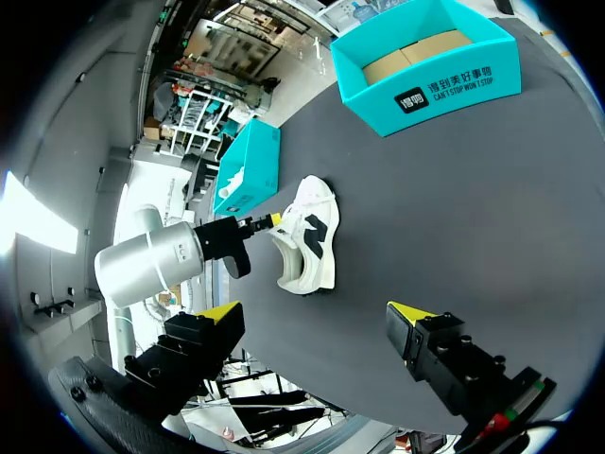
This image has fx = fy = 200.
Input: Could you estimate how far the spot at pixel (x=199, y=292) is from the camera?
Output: about 1.600 m
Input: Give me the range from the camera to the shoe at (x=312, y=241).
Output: about 0.430 m
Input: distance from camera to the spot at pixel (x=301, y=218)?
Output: about 0.435 m
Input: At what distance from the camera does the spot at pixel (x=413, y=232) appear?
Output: about 0.329 m
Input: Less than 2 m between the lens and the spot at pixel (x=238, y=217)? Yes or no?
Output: yes
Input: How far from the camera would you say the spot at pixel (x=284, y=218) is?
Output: about 0.435 m
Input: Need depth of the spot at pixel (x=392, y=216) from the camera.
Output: about 0.364 m
